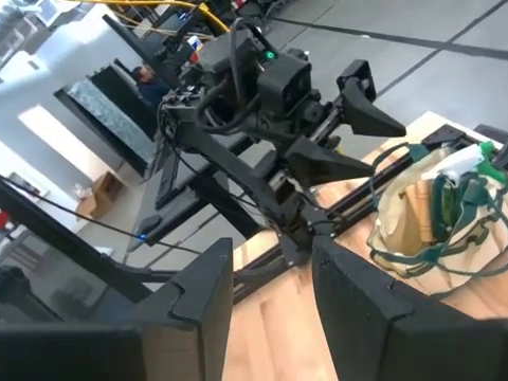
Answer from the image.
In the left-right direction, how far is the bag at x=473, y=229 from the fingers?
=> Right by 0.284 metres.
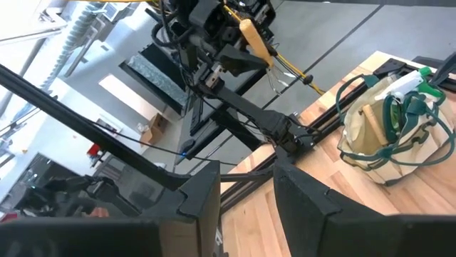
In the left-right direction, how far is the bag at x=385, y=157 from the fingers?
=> Right by 0.263 metres.
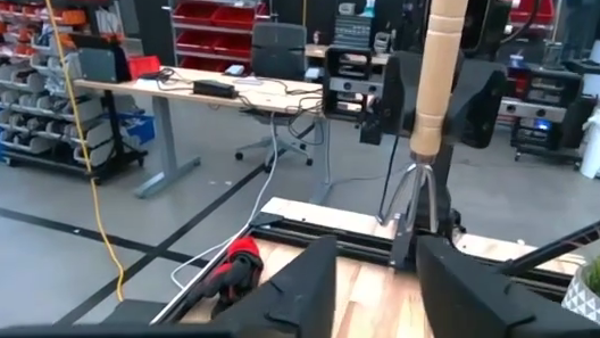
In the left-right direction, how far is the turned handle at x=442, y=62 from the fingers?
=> Right by 0.038 metres.
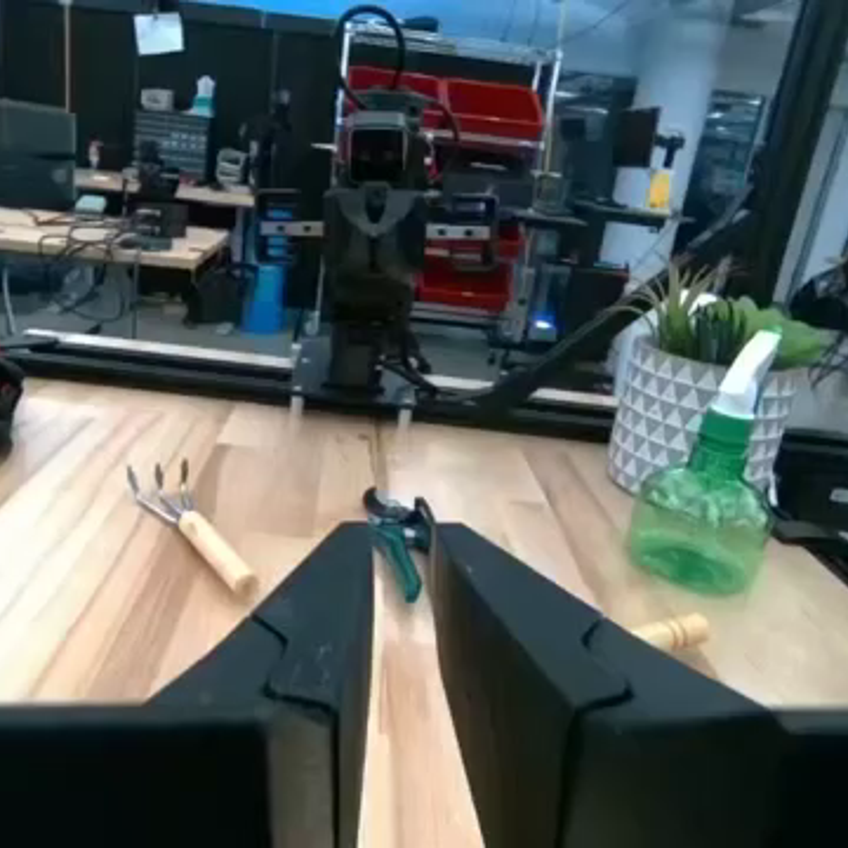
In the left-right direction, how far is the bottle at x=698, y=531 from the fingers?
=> Right by 0.222 metres.
